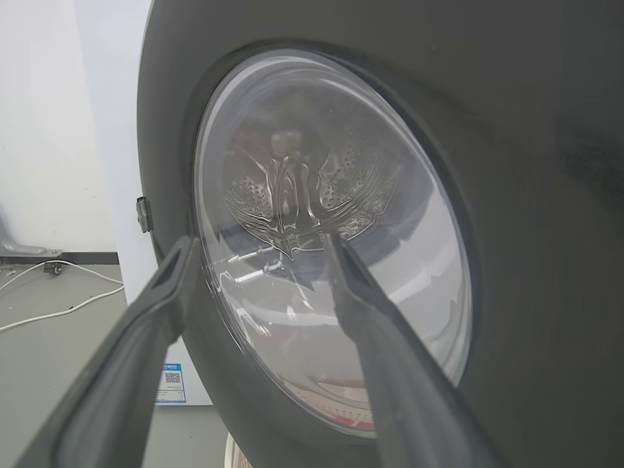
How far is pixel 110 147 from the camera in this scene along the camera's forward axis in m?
0.390

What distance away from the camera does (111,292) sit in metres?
0.945

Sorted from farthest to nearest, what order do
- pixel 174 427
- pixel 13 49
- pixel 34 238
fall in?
pixel 34 238, pixel 13 49, pixel 174 427

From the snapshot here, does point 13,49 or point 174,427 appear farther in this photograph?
point 13,49

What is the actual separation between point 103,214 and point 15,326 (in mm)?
411

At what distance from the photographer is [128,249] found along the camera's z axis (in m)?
0.454

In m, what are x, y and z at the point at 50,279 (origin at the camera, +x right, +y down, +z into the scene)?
(-0.890, 0.157, 0.976)

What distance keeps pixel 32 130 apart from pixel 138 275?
0.795m

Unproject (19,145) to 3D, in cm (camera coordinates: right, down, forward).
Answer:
(-91.2, -27.6, 86.4)

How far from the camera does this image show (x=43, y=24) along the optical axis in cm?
74.2

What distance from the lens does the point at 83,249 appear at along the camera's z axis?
1.044 m

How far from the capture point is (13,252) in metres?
0.970

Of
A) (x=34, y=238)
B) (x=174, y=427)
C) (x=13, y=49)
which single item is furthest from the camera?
(x=34, y=238)

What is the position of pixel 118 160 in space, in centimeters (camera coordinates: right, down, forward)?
(-26.1, -9.9, 39.8)

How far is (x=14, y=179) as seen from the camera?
2.962ft

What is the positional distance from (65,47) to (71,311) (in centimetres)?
76.0

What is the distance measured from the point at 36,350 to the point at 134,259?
1.833 ft

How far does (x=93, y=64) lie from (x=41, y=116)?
0.751 metres

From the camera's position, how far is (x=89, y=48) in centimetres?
34.1

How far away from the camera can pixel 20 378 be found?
2.114 feet

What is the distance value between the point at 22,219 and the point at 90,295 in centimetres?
38.8

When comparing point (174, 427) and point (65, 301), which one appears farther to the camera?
point (65, 301)
